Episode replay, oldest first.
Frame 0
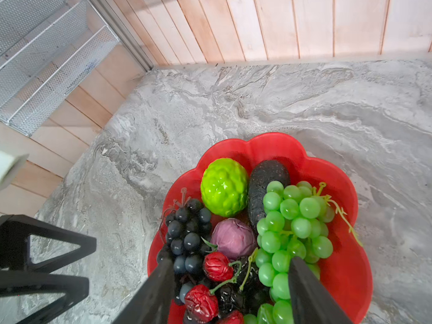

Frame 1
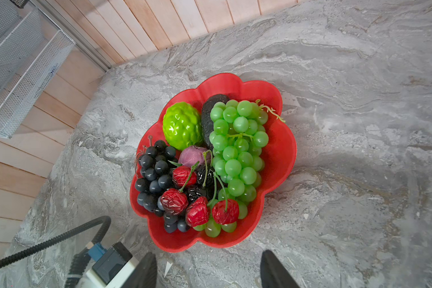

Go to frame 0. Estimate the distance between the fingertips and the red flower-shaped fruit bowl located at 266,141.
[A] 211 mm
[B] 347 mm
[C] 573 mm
A

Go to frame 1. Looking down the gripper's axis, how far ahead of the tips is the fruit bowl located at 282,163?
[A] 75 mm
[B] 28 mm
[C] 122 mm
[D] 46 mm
C

